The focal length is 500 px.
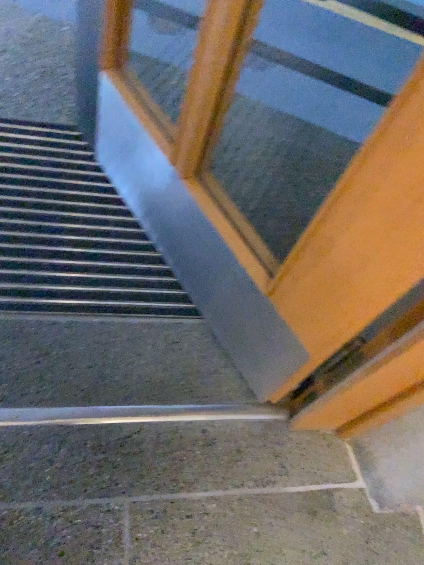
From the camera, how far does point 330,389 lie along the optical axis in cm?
104

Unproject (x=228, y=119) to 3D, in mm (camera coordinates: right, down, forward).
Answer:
(59, -564, 1724)

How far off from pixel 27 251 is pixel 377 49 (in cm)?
335

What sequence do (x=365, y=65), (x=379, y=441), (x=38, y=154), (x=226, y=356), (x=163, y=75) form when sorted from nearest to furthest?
(x=379, y=441) < (x=226, y=356) < (x=38, y=154) < (x=163, y=75) < (x=365, y=65)

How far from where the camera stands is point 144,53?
178 centimetres

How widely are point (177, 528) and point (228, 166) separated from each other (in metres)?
1.06

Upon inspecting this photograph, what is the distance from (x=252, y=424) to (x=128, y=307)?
0.42 meters

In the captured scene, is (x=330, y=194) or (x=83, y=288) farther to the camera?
(x=83, y=288)

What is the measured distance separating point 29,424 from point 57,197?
2.03ft

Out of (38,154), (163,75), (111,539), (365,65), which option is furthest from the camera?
(365,65)

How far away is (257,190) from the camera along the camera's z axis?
1585 mm

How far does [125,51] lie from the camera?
1237mm

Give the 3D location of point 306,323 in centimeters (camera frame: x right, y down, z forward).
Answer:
(17, 8, 92)

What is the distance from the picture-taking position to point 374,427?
1.14m

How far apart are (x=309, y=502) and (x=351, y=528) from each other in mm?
105

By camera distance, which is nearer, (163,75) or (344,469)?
(344,469)

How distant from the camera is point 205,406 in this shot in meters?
1.20

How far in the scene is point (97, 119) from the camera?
143cm

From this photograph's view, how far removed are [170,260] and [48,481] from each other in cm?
58

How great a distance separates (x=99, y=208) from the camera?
1.39 metres

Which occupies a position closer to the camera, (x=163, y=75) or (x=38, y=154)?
(x=38, y=154)

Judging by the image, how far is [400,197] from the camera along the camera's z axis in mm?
654

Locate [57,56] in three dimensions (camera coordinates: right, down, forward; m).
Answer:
(-0.51, -0.75, 1.66)
